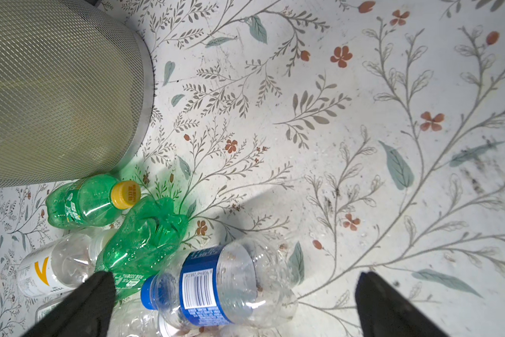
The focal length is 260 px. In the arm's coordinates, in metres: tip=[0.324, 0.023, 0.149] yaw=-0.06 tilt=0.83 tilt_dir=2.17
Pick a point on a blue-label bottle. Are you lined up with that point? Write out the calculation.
Blue-label bottle: pixel (213, 288)
Where the gripper would land if it went straight down: (329, 228)
Error right in the image ≈ -0.073 m
Error up in the image ≈ -0.038 m
Image right, in the arm's axes = (cos(yaw), sin(yaw)) = (cos(-0.06), sin(-0.06)) = (0.998, -0.060)
Image up, in the arm's axes = (-sin(yaw), cos(yaw)) = (0.060, 0.998)
Move = error right × image right + error up × image up = -0.073 × (0.998, -0.060) + (-0.038) × (0.060, 0.998) = (-0.075, -0.034) m
Goal = tip + move = (0.324, 0.023) + (-0.075, -0.034) = (0.249, -0.011) m
Length of the move = √((-0.075)² + (-0.034)²) = 0.082 m
Lined up (within 0.02 m)? 0.082 ≥ 0.02, so no
